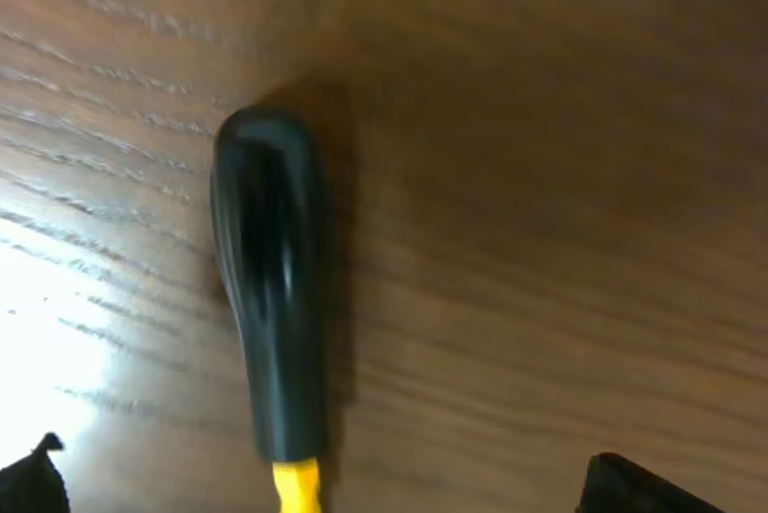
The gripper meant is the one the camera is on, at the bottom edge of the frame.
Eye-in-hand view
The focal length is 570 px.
| TCP to the yellow-and-black screwdriver @ (x=271, y=202) along tool axis | 0.033m |
| shift to point the fingers at the yellow-and-black screwdriver @ (x=271, y=202) | Left by 0.009m, up by 0.042m |
